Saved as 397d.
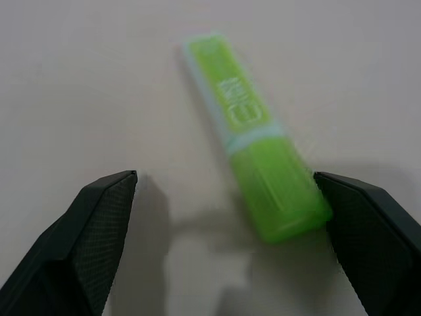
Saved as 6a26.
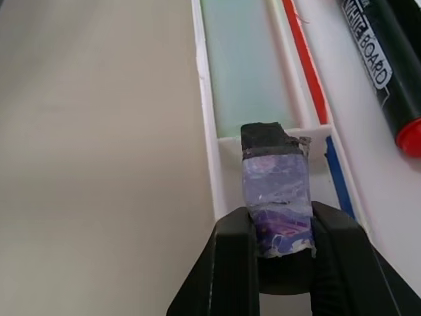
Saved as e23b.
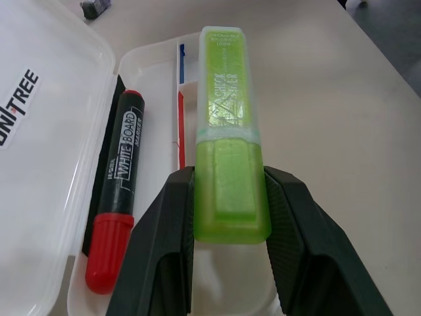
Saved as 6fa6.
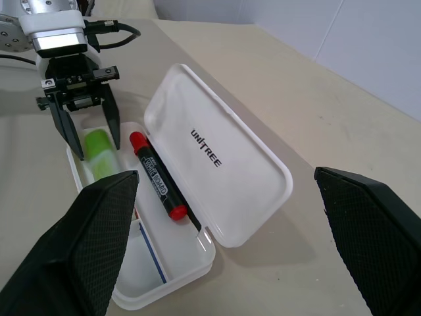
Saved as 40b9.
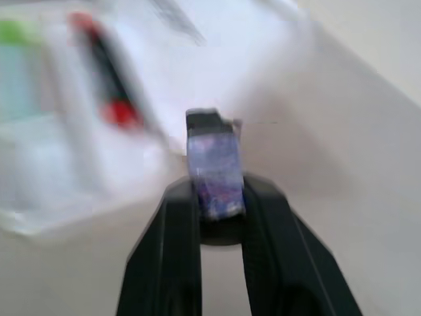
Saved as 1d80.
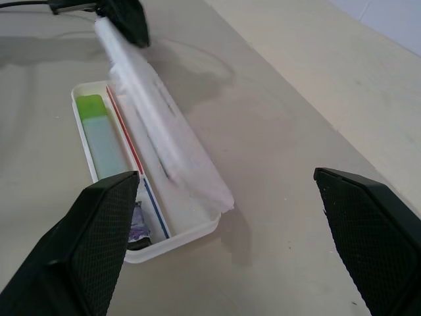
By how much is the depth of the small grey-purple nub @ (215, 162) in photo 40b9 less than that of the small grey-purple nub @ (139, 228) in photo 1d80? 0.110 meters
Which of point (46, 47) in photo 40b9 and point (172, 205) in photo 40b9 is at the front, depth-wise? Point (172, 205) in photo 40b9
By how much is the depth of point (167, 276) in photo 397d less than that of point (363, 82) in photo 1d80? 0.322 meters
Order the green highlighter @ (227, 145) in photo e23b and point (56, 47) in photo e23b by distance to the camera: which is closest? The green highlighter @ (227, 145) in photo e23b
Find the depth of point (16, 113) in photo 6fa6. About 0.316 meters
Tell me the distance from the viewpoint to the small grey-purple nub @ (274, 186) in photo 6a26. About 0.091 meters
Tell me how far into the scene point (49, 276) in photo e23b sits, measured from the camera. About 0.109 meters
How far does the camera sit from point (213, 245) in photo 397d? About 0.092 meters
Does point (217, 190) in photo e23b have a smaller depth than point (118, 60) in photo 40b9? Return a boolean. True
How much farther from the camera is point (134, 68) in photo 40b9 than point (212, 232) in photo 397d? 0.142 meters
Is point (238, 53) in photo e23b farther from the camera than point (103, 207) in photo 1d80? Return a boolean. True
